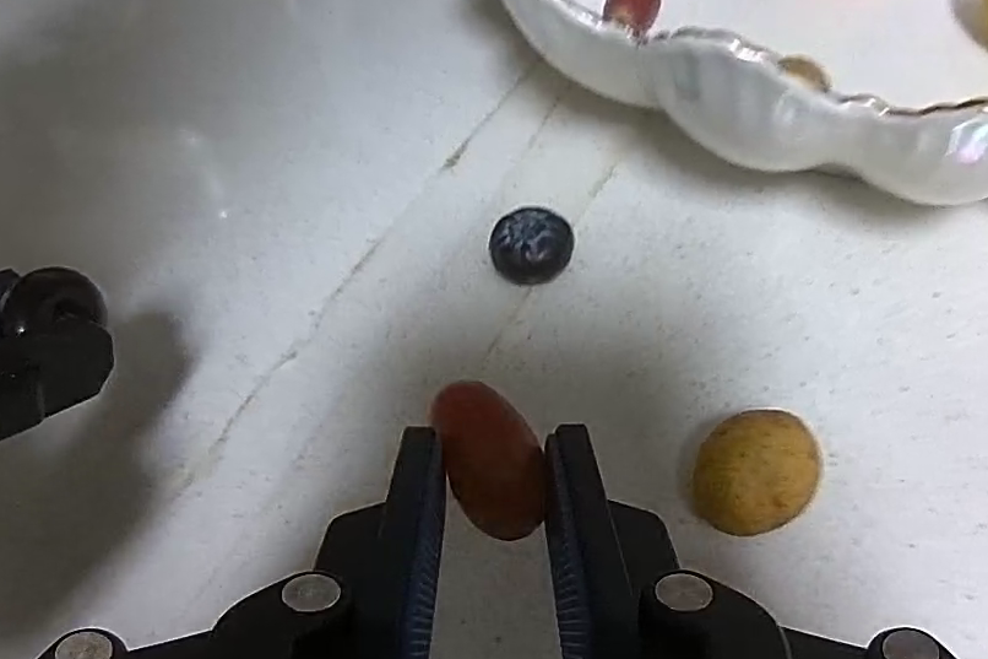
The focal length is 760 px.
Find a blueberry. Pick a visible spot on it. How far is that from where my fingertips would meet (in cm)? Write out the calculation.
Where the fingertips would meet: pixel (497, 452), depth ~ 12.9 cm
Blueberry: pixel (530, 247), depth ~ 19.4 cm
Ahead = object depth - fingertip depth = 19.4 - 12.9 = 6.5 cm
Right of the fingertips ~ 0.9 cm
Down from the fingertips ~ -3.6 cm
Total distance = sqrt(ahead**2 + right**2 + down**2) = sqrt(6.5**2 + 0.9**2 + (-3.6)**2) = 7.5 cm
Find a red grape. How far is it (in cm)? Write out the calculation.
Location: (492, 476)
Opposite edges: (469, 381), (519, 539)
Span in the image = sqrt((519 - 469)**2 + (539 - 381)**2) = 166 px
Physical span ~ 2.8 cm
Depth = focal length * physical span / span in the image = 760 * 2.8 / 166 = 12.8 cm
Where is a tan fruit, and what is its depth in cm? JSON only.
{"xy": [756, 468], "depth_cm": 13.6}
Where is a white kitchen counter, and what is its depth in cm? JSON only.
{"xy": [910, 331], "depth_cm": 17.2}
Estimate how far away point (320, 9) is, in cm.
32.3
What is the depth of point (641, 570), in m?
0.086
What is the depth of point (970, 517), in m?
0.137
